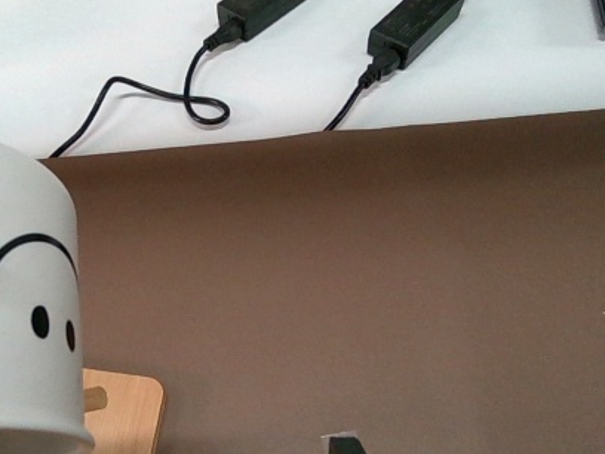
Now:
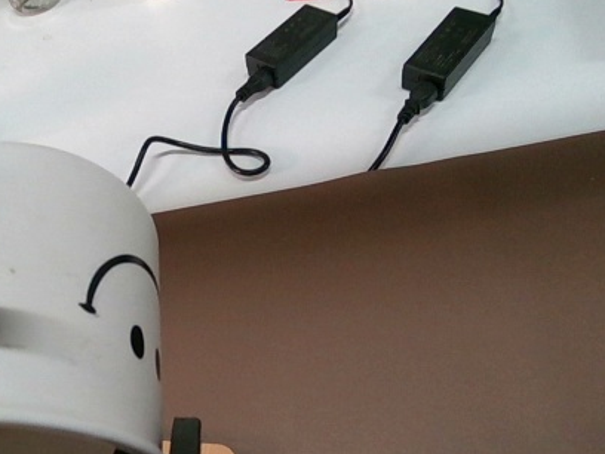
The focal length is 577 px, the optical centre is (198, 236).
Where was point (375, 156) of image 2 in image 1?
[332, 117]
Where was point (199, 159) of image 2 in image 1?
[160, 104]
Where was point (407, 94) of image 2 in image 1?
[370, 59]
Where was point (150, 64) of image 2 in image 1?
[122, 4]
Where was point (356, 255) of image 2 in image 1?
[302, 211]
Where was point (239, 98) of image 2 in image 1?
[206, 47]
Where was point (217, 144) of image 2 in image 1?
[179, 91]
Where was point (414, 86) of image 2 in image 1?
[378, 52]
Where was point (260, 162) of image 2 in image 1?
[219, 112]
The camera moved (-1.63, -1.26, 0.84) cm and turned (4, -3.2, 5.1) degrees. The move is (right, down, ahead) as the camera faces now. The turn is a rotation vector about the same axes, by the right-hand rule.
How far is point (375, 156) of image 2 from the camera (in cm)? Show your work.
Match in image 1: (332, 117)
Lens distortion: small
Without the rotation = (332, 117) rotated by (-4, 3.2, -5.1) degrees = (355, 144)
Disparity in x = 355 − 375 = -20 px
Pixels from centre = 355 − 198 = 157 px
Depth = (focal length × move right − pixels from centre × move ahead) / disparity = (577 × (-1.63) − 157 × 0.84) / (-20) = (-940.51 − 131.88) / (-20) = -1072.39 / (-20) = 53.6 cm
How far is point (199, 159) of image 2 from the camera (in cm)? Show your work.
Match in image 1: (160, 104)
Lens distortion: small
Without the rotation = (160, 104) rotated by (-4, 3.2, -5.1) degrees = (183, 148)
Disparity in x = 183 − 199 = -16 px
Pixels from centre = 183 − 198 = -15 px
Depth = (focal length × move right − pixels from centre × move ahead) / disparity = (577 × (-1.63) − (-15) × 0.84) / (-16) = (-940.51 − (-12.6)) / (-16) = -927.91 / (-16) = 58.0 cm
